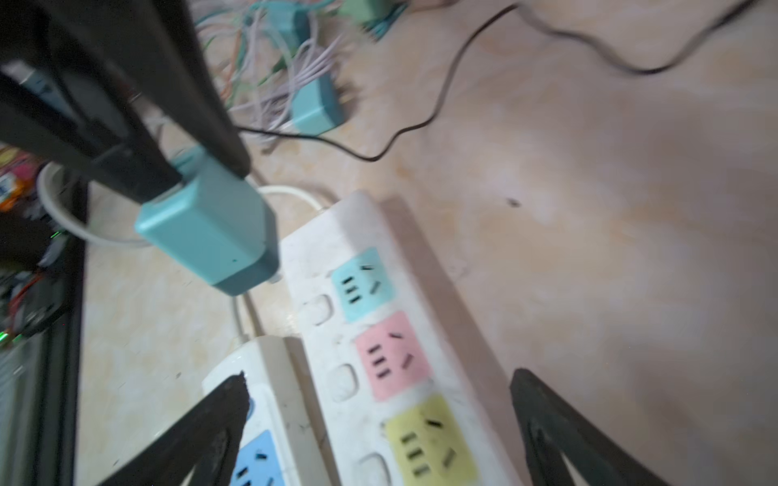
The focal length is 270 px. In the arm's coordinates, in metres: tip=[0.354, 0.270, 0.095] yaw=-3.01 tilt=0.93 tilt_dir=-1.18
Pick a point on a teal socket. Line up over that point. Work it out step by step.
Teal socket: pixel (363, 284)
Spot straight below the gripper: (408, 377)
Offset right in the image ≈ -0.026 m
Offset up in the image ≈ 0.049 m
Image right, in the arm's axes = (cos(yaw), sin(yaw)) = (cos(-3.01), sin(-3.01)) = (-0.991, -0.131)
Image up, in the arm's axes = (-sin(yaw), cos(yaw)) = (0.131, -0.991)
Move = offset right * image right + offset up * image up = -0.026 * (-0.991, -0.131) + 0.049 * (0.131, -0.991) = (0.032, -0.045) m
New position = tip + move = (0.354, 0.270) + (0.032, -0.045) = (0.386, 0.225) m
Distance to move = sqrt(0.032^2 + (-0.045)^2) = 0.055 m
Lined up before the move (within 0.02 m)? 0.055 >= 0.02, so no
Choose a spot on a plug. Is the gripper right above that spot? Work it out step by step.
Plug: pixel (211, 227)
Spot straight below the gripper: (408, 377)
Offset right in the image ≈ -0.045 m
Offset up in the image ≈ 0.046 m
Image right, in the arm's axes = (cos(yaw), sin(yaw)) = (cos(-3.01), sin(-3.01)) = (-0.991, -0.131)
Image up, in the arm's axes = (-sin(yaw), cos(yaw)) = (0.131, -0.991)
Move = offset right * image right + offset up * image up = -0.045 * (-0.991, -0.131) + 0.046 * (0.131, -0.991) = (0.051, -0.040) m
New position = tip + move = (0.354, 0.270) + (0.051, -0.040) = (0.405, 0.230) m
Distance to move = sqrt(0.051^2 + (-0.040)^2) = 0.065 m
Lined up (within 0.02 m)? 0.065 >= 0.02, so no
